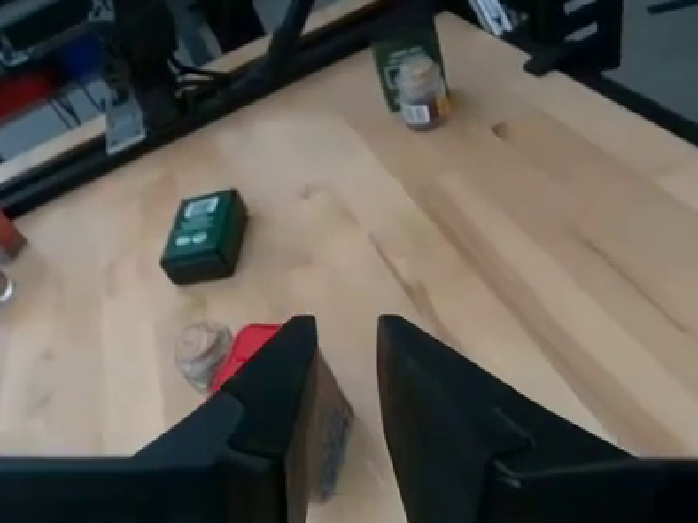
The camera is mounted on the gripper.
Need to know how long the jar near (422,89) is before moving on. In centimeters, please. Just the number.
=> 6.5
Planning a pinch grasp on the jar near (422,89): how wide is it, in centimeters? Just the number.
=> 4.3
